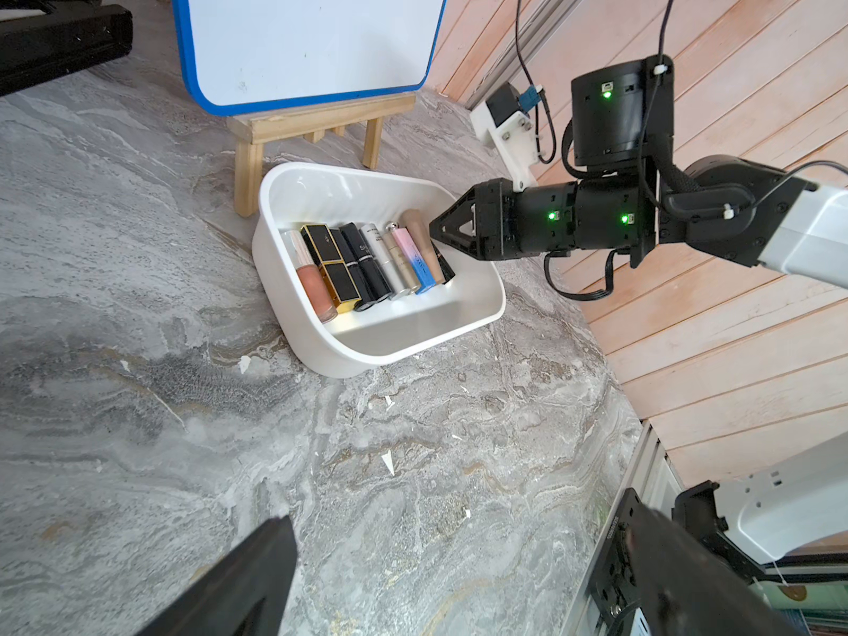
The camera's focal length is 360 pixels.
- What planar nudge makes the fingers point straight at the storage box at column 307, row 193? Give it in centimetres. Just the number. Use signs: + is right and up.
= [-12.2, +4.8]
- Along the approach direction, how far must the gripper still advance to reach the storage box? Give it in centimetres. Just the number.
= 23.4
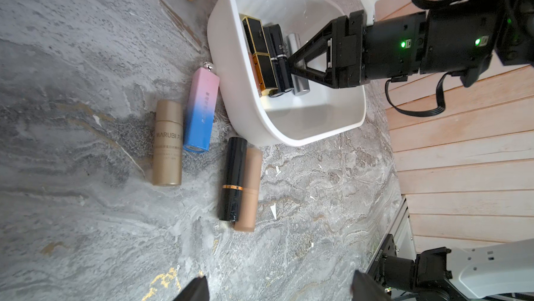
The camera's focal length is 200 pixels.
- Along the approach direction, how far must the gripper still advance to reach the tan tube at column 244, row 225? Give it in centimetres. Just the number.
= 9.0
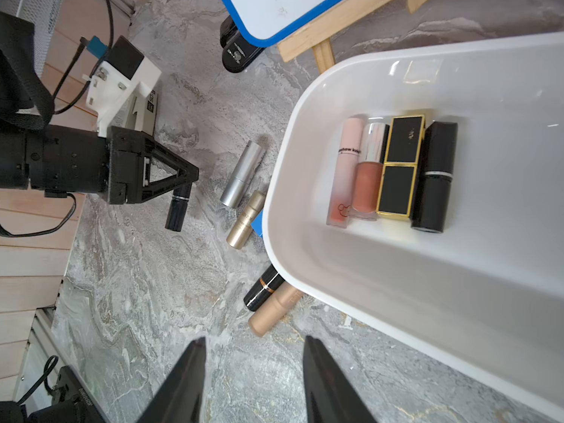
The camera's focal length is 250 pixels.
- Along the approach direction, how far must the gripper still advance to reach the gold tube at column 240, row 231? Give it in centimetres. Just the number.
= 18.0
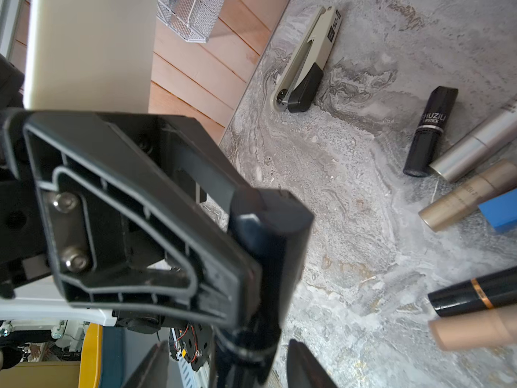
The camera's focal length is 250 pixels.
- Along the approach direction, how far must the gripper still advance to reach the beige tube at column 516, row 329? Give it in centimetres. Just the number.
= 5.0
